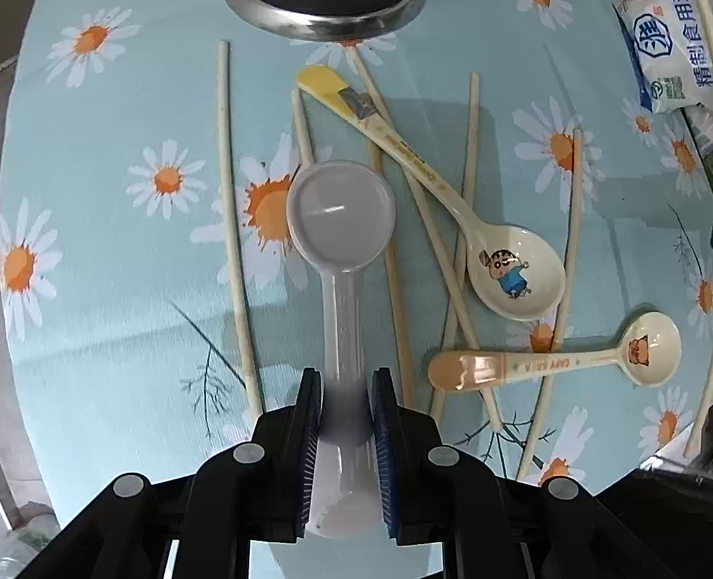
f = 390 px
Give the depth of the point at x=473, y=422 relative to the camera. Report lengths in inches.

6.5in

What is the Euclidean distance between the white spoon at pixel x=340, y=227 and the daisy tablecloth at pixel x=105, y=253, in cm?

11.2cm

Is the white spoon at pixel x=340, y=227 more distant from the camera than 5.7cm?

Yes

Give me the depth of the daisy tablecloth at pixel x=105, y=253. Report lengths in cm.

14.7cm

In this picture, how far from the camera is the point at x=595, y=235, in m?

0.183m

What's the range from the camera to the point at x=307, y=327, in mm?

157mm

